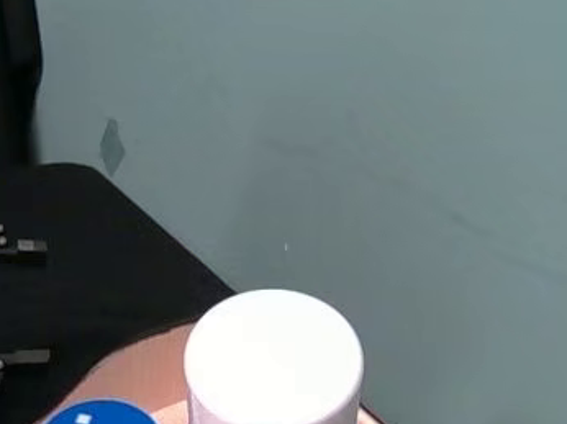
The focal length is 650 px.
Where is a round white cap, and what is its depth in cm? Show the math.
Pixel: (244, 410)
Opposite edges: (189, 392), (359, 392)
Span in the image = 359 − 189 = 170 px
Physical span ≈ 3.1 cm
Distance = focal length × physical span / span in the image = 650 × 3.1 / 170 = 11.9 cm
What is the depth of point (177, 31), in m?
0.62
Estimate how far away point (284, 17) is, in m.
0.49
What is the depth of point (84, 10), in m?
0.77
